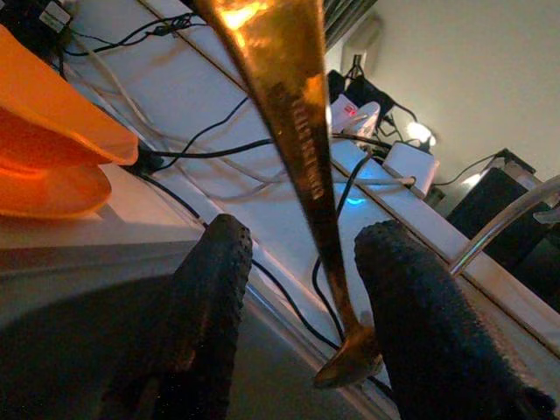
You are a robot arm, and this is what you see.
spatial distance the brass-coloured spoon located at [293, 131] to the point at [13, 276]:
19 cm
lens-to-point at [13, 276] distance:
18 cm
dist the point at [34, 120] to the point at [94, 262]:
10 cm
real distance the point at [363, 252] to the point at [211, 155]:
39 cm
Euclidean the point at [56, 76]–the point at [206, 97]:
23 cm
closest to lens, the brass-coloured spoon located at [293, 131] or the point at [206, 97]:
The brass-coloured spoon located at [293, 131]
camera-to-point at [363, 252] distance:
10 cm
